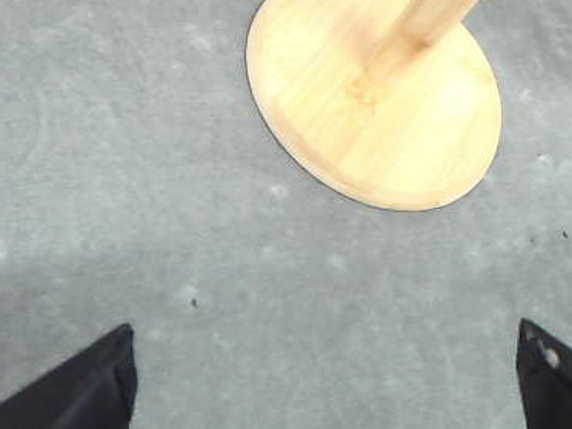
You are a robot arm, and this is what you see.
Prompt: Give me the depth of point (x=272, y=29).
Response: roughly 36.3 centimeters

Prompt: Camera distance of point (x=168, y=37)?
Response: roughly 35.2 centimeters

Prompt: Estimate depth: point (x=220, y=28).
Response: roughly 36.6 centimeters

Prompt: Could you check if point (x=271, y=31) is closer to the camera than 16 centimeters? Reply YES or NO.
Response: NO

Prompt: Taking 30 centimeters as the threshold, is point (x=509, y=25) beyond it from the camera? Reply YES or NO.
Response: YES

